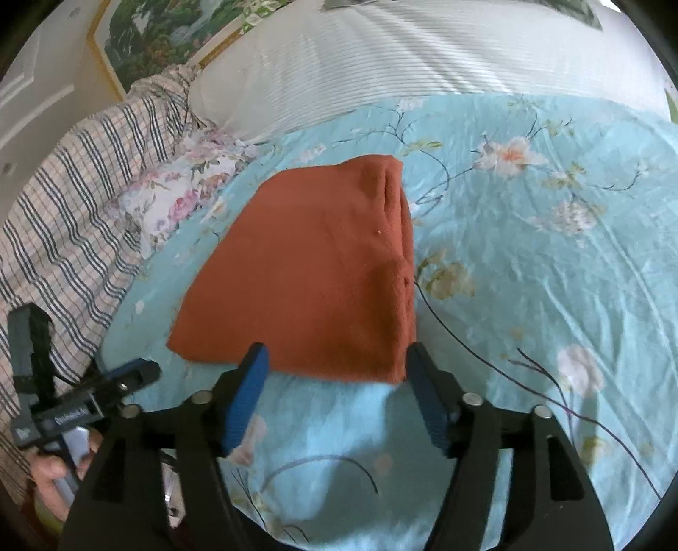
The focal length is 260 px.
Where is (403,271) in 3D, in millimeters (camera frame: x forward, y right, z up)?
(164, 43, 5)

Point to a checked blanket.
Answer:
[72,199]

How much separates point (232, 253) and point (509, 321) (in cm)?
26.1

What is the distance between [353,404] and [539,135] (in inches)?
15.84

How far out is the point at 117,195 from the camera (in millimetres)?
495

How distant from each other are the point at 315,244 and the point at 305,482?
0.609 ft

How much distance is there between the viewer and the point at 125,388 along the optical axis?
0.440 ft

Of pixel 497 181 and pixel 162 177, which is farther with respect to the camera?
pixel 162 177

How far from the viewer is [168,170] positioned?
56.9 centimetres

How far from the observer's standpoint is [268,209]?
1.010ft

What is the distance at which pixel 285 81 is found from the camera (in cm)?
50.1

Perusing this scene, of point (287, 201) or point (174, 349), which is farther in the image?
point (287, 201)

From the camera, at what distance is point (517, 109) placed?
29.7 centimetres

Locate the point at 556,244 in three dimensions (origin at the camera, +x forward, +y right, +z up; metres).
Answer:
(0.143, 0.165, 0.027)

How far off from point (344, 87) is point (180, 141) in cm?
55.2

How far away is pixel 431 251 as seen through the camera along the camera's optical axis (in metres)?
0.22

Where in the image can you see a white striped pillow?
[424, 55]

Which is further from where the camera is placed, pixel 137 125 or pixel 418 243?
pixel 137 125

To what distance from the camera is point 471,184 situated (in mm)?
261

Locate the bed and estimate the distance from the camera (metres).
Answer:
(551,237), 0.149 metres
